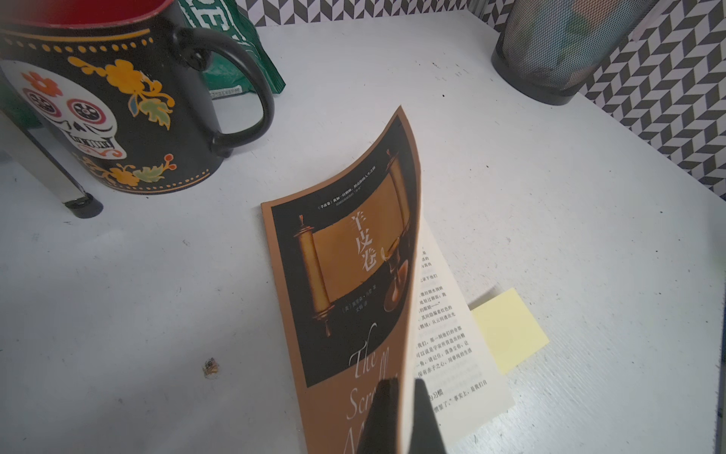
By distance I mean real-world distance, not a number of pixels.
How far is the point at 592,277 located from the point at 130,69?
436 millimetres

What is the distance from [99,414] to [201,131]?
0.190 meters

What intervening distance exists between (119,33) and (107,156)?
8.3cm

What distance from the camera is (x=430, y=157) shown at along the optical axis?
32.8 cm

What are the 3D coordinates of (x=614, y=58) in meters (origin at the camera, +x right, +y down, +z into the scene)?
(0.467, -0.329, 0.498)

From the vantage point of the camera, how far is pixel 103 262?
0.630 ft

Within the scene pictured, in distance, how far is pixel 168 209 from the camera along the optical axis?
220 millimetres

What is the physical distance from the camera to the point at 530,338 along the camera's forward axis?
231 mm

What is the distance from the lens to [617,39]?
1.327 feet

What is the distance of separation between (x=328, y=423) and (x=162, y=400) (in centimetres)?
10.5

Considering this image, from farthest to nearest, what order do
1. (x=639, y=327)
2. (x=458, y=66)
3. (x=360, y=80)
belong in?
1. (x=458, y=66)
2. (x=360, y=80)
3. (x=639, y=327)

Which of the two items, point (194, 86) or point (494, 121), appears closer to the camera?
point (194, 86)

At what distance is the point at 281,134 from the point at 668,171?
66.8 centimetres

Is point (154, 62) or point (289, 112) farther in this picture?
point (289, 112)

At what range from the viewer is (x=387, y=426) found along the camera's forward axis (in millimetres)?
70

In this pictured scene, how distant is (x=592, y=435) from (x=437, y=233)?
19.8cm

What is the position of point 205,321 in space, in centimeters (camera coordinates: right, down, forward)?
(-12.5, 5.8, 18.5)

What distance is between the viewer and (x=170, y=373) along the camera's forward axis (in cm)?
16.7

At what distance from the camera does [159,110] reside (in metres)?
0.176

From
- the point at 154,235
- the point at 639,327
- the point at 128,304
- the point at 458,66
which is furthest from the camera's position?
the point at 458,66

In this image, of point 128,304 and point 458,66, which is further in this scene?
point 458,66

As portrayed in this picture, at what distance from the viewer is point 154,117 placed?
6.94 inches

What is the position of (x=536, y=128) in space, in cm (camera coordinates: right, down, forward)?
(27.0, -16.9, 42.7)
